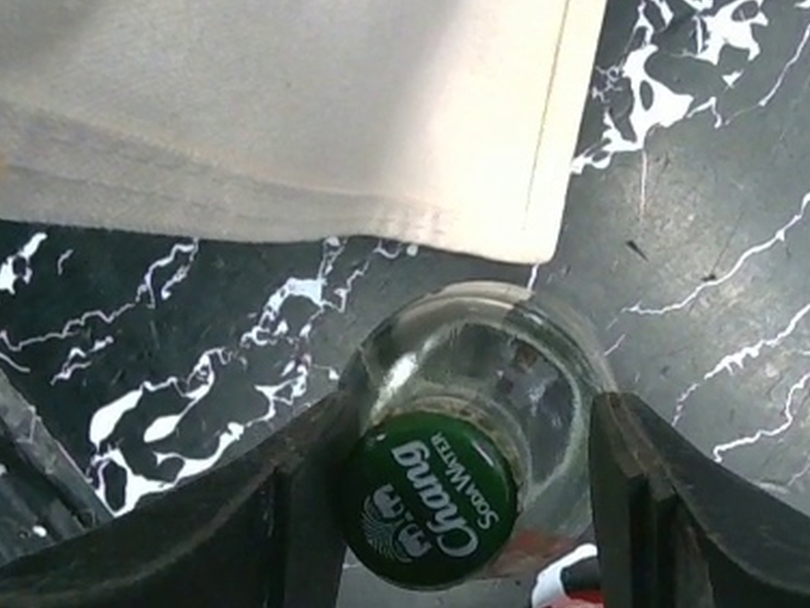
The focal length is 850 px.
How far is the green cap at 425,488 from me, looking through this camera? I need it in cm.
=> 13.0
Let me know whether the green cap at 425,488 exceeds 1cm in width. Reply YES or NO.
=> YES
